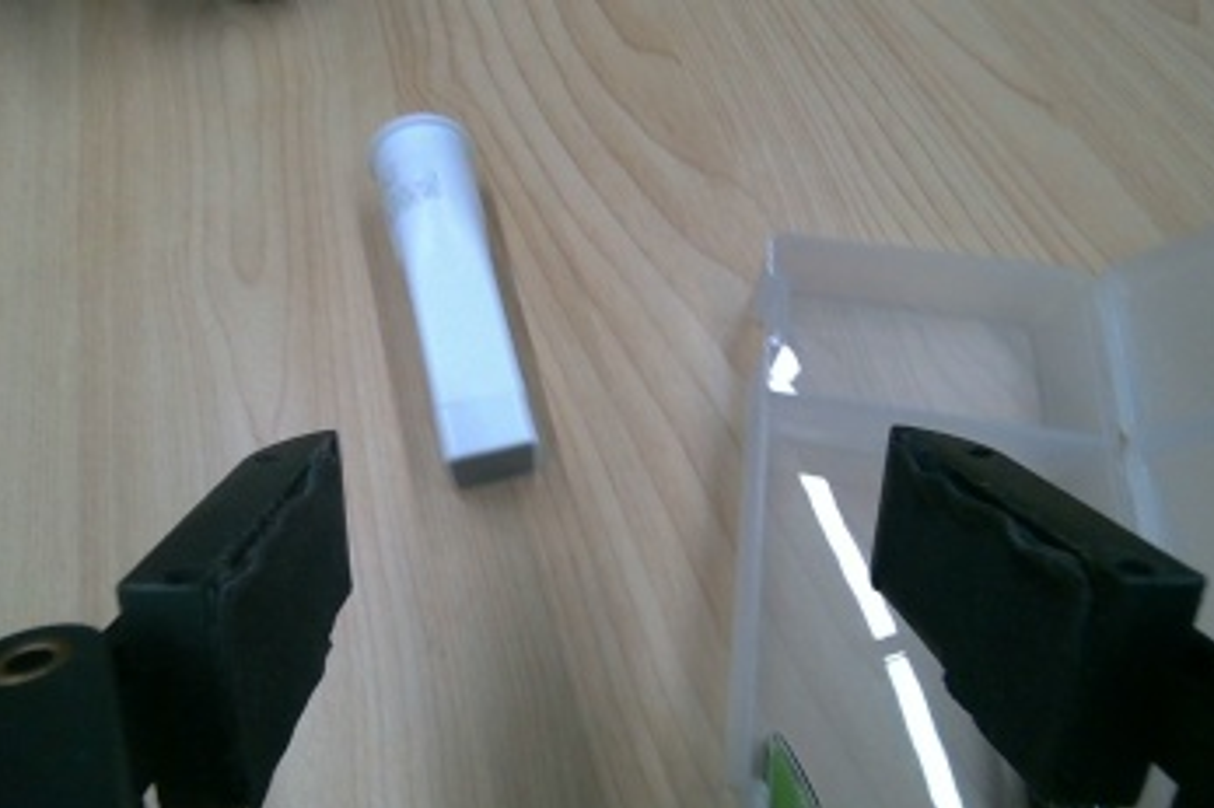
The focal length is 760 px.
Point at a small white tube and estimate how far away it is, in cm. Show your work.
Location: (453, 299)
Endpoints: (414, 306), (499, 286)
Size in the image = sqrt((499 - 414)^2 + (306 - 286)^2) = 87 px
True size: about 1.9 cm
Distance = focal length * true size / size in the image = 760 * 1.9 / 87 = 16.6 cm
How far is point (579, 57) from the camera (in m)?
0.23
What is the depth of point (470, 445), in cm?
15.1
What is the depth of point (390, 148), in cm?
18.0
